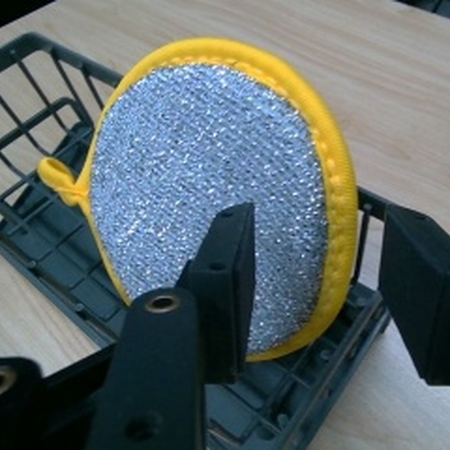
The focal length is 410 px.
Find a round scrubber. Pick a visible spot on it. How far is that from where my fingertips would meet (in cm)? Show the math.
Where the fingertips would meet: pixel (318, 248), depth ≈ 11.2 cm
Round scrubber: pixel (218, 188), depth ≈ 13.2 cm
Ahead = object depth - fingertip depth = 13.2 - 11.2 = 2.0 cm
Right of the fingertips ≈ -3.1 cm
Down from the fingertips ≈ -1.8 cm
Total distance = sqrt(ahead^2 + right^2 + down^2) = sqrt(2.0^2 + (-3.1)^2 + (-1.8)^2) = 4.1 cm
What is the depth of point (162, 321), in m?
0.064
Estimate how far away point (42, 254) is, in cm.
22.9
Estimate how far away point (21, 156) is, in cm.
31.0
